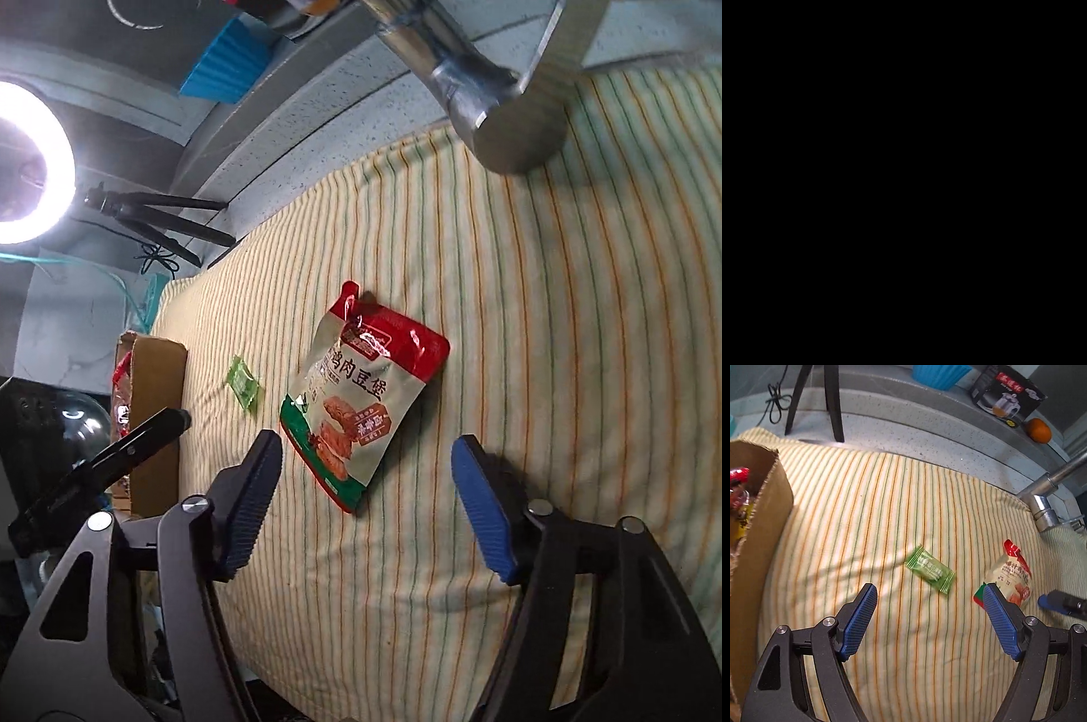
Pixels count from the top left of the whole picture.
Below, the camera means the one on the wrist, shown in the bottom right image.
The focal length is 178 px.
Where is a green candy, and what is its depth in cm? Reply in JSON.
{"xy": [930, 569], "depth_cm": 16.3}
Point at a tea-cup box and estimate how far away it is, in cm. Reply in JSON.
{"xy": [1007, 396], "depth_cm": 23.2}
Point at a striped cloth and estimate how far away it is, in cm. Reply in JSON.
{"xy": [864, 526], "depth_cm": 15.5}
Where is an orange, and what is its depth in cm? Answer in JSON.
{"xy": [1037, 430], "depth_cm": 30.8}
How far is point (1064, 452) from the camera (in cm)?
42.8
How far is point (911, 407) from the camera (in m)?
0.25
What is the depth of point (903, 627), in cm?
13.7
